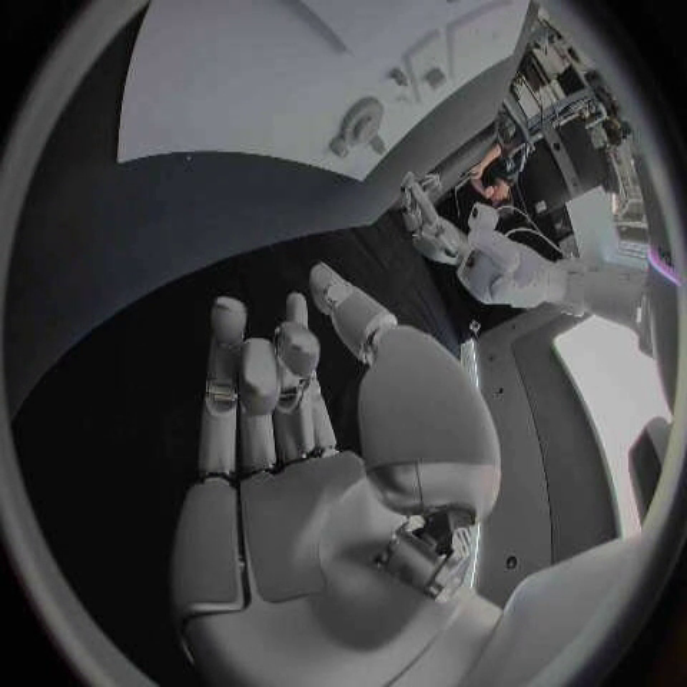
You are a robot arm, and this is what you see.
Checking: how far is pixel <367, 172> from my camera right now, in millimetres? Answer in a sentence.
It's about 332 millimetres away.
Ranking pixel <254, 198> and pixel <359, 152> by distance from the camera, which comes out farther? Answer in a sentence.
The farther one is pixel <359, 152>.
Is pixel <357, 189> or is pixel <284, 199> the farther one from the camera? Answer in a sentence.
Pixel <357, 189> is further away.
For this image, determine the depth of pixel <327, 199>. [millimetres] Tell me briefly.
Looks like 349 millimetres.
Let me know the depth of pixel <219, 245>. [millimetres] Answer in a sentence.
Pixel <219, 245> sits about 232 millimetres away.
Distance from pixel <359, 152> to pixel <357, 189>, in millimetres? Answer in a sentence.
The distance is about 145 millimetres.
